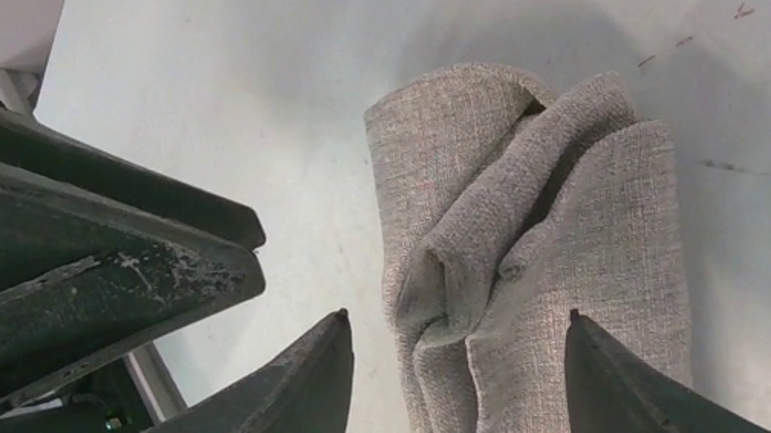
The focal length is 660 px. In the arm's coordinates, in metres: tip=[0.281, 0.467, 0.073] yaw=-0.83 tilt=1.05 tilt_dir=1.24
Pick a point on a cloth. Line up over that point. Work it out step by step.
Cloth: at (523, 175)
Going straight down, the gripper lands at: (469, 324)
Offset right in the picture ~ 0.012 m
Offset up in the picture ~ 0.034 m
Picture right, in the arm's axes = (cos(yaw), sin(yaw)) = (cos(-0.83), sin(-0.83)) = (0.675, -0.738)
Picture up, in the arm's axes = (-sin(yaw), cos(yaw)) = (0.738, 0.675)
Move = offset right * picture right + offset up * picture up = 0.012 * (0.675, -0.738) + 0.034 * (0.738, 0.675) = (0.033, 0.014) m
Target = tip + move = (0.281, 0.467) + (0.033, 0.014) = (0.314, 0.481) m
Length of the move = sqrt(0.033**2 + 0.014**2) = 0.036 m
Lined up to begin with (within 0.02 m)? 0.036 >= 0.02, so no
